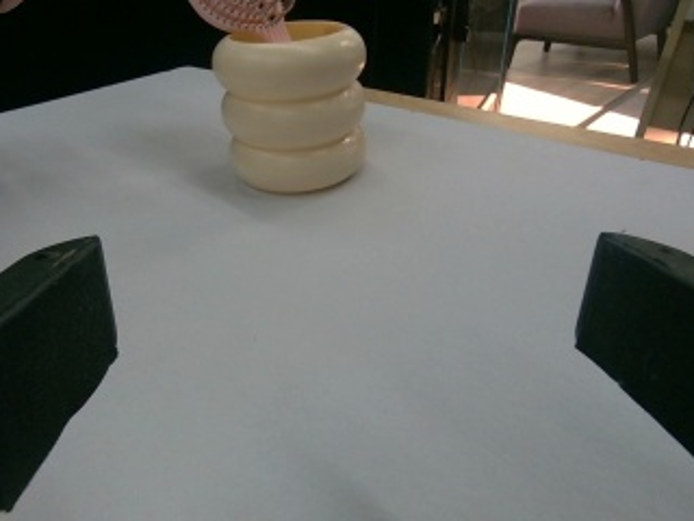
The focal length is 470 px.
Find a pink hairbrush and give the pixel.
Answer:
(241, 11)

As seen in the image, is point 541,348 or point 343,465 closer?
point 343,465

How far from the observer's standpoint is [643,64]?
3016 millimetres

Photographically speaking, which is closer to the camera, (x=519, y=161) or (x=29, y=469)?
(x=29, y=469)

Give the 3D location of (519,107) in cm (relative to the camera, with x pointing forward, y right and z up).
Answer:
(254.4, 89.9, 80.5)

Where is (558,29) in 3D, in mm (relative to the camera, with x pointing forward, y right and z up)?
(2773, 1200, 1321)

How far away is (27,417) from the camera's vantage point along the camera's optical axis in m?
0.06

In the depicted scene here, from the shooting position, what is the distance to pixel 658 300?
71 millimetres

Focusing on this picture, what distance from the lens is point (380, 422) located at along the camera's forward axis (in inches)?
6.98

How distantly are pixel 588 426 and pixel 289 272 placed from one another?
153mm

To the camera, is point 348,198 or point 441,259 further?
point 348,198

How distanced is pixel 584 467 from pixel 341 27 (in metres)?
0.29

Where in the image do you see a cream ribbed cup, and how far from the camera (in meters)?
(291, 105), 0.296 meters

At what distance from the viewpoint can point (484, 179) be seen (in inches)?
13.54

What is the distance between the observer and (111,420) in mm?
179

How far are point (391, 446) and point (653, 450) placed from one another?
0.287ft

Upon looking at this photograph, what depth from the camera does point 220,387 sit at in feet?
0.63

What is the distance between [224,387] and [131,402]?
0.04 m

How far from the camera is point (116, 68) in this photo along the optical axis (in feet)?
2.91
